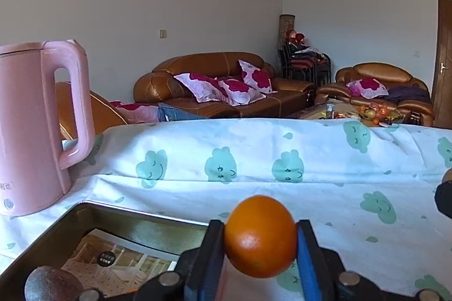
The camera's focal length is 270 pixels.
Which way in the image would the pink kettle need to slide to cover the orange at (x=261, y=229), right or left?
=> right
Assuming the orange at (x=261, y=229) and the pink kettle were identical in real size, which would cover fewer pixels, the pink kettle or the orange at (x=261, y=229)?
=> the pink kettle
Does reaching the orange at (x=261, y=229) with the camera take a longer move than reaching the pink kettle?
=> no
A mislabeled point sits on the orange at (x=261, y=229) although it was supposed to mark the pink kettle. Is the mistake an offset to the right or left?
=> right
